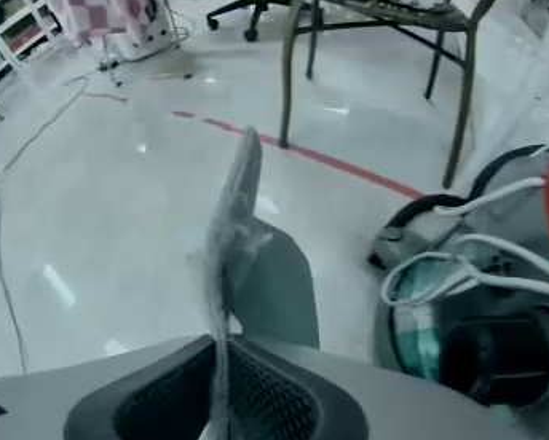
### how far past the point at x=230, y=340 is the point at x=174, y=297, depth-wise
About 38.5 cm

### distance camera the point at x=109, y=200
About 62.0 cm

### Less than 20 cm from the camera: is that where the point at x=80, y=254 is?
No

